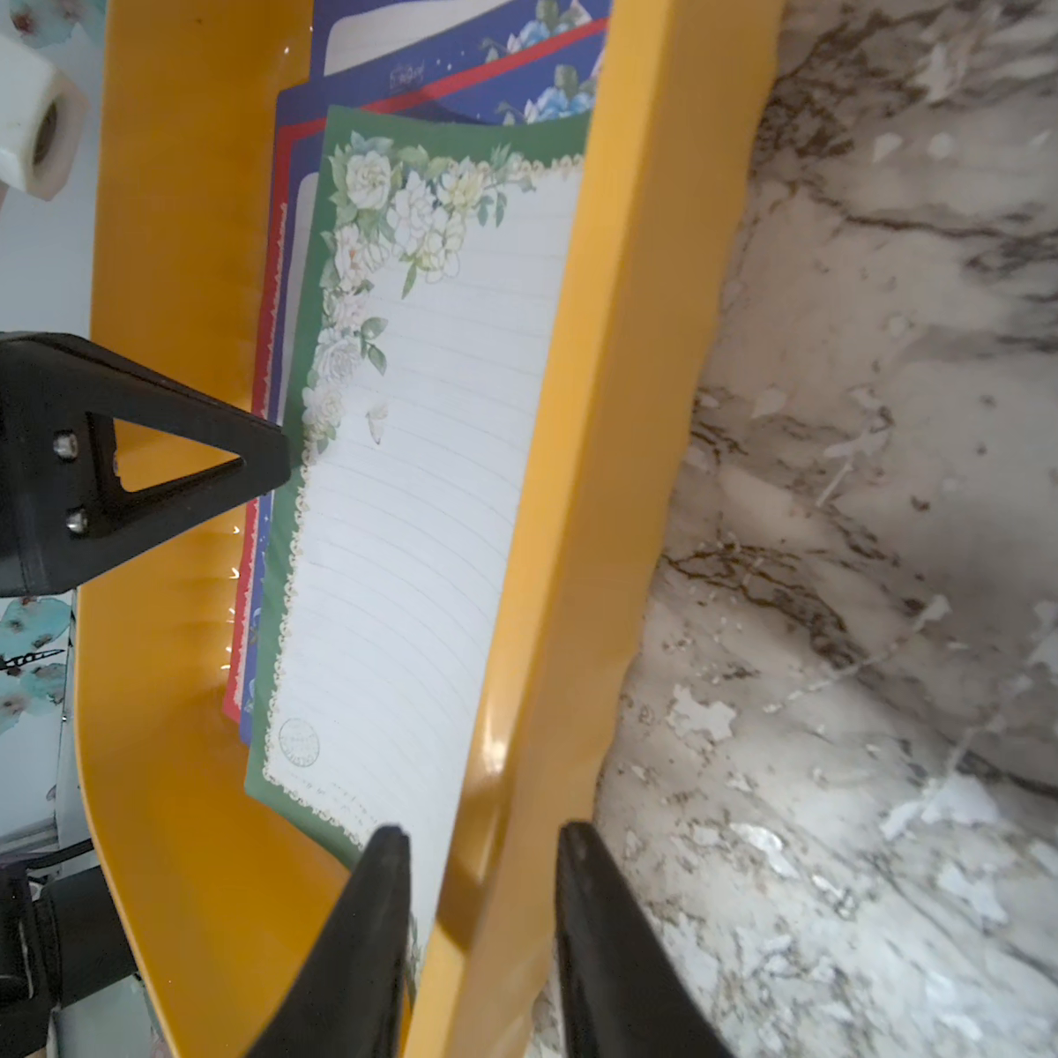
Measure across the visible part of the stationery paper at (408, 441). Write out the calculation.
Real size ~ 22.0 cm
Endpoints: (343, 859), (458, 125)
Apparent size = sqrt((458 - 343)**2 + (859 - 125)**2) = 743 px
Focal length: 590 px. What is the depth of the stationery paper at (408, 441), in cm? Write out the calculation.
Depth = focal length * real size / apparent size = 590 * 22.0 / 743 = 17.5 cm
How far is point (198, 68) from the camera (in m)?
0.231
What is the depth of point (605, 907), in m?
0.074
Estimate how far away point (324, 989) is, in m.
0.063
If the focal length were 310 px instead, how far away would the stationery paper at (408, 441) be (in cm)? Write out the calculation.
Depth = focal length * real size / apparent size = 310 * 22.0 / 743 = 9.2 cm
